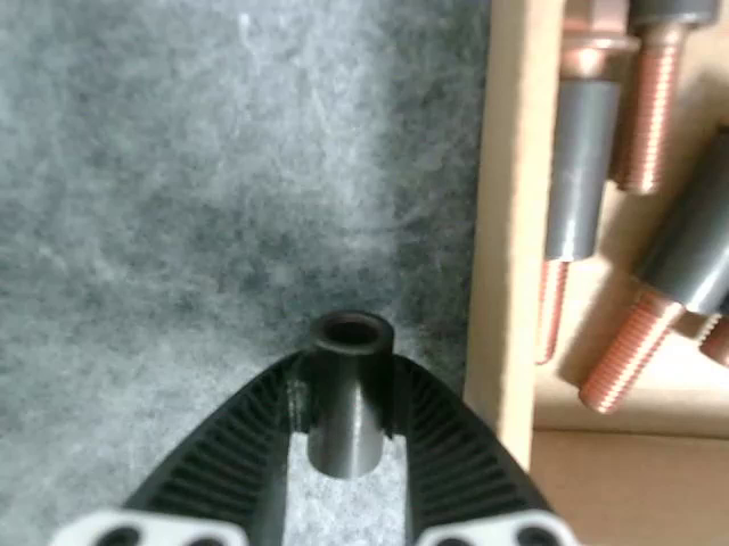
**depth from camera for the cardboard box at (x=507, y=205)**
I'd say 0.089 m.

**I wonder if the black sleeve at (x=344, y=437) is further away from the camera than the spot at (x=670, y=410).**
no

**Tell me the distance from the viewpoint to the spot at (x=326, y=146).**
Estimated at 0.123 m.

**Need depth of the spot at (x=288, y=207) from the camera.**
Roughly 0.127 m.

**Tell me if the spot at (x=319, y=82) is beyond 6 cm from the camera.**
yes

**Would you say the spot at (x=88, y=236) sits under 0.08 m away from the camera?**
no

